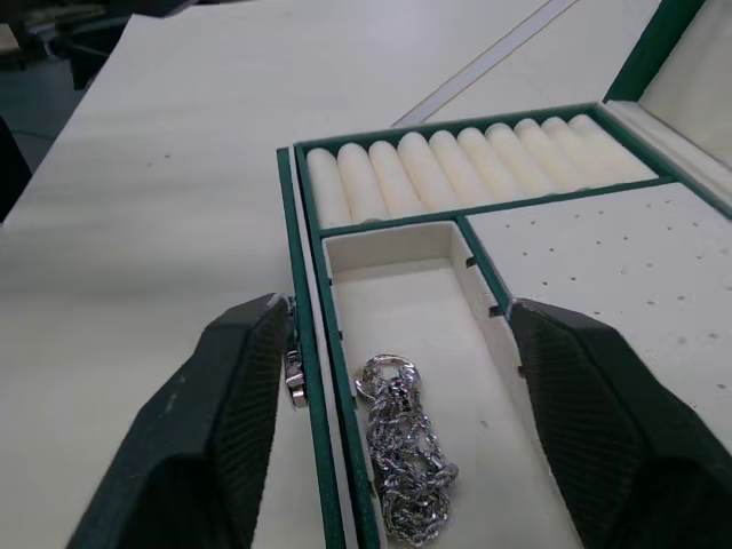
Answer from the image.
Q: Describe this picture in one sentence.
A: A gripper with two dark fingers is over an open green-edged jewelry box with a cream interior, which sits on a white table and has a silver chain in one of its compartments.
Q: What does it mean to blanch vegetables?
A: Boil them briefly, then cool them in ice water.
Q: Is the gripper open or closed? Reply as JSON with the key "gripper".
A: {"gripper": "open"}
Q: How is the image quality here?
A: Somewhat soft and grainy, with muted lighting.
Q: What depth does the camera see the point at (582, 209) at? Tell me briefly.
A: Looks like 168 mm.
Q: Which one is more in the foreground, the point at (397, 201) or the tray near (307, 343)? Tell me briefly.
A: It's the tray near (307, 343).
